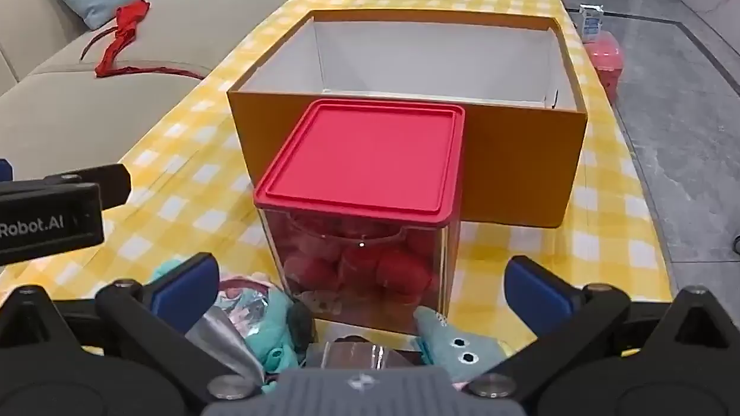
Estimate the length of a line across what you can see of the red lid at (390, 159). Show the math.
Actual size ≈ 11.6 cm
Opposite edges: (282, 148), (459, 166)
Size in pixels = √((459 - 282)² + (166 - 148)²) = 178 px
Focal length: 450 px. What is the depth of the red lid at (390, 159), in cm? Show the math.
Depth = focal length × actual size / size in pixels = 450 × 11.6 / 178 = 29.3 cm
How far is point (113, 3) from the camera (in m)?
1.039
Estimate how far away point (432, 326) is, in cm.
24.9
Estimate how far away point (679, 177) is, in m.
0.931
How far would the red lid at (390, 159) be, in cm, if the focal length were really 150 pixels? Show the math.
Depth = focal length × actual size / size in pixels = 150 × 11.6 / 178 = 9.8 cm
